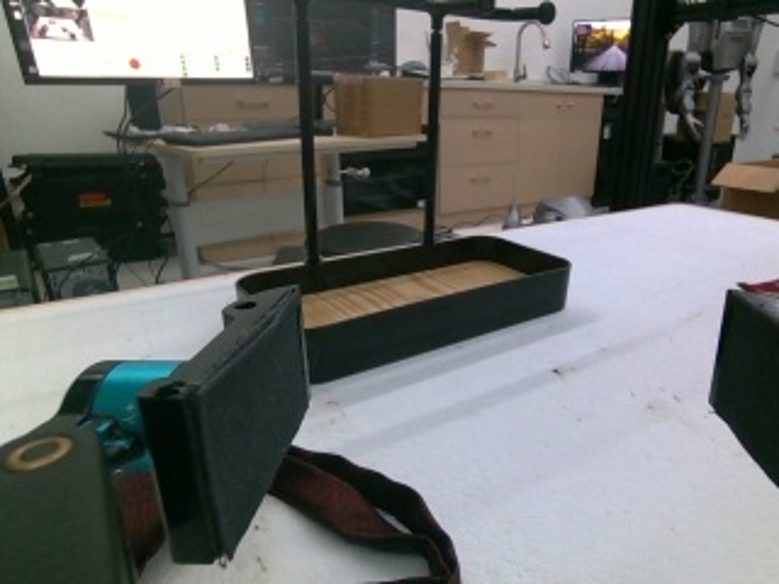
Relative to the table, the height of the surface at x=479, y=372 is 0.000 meters.
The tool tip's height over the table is 0.088 meters.
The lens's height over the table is 0.135 meters.
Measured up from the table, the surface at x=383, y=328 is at 0.023 meters.
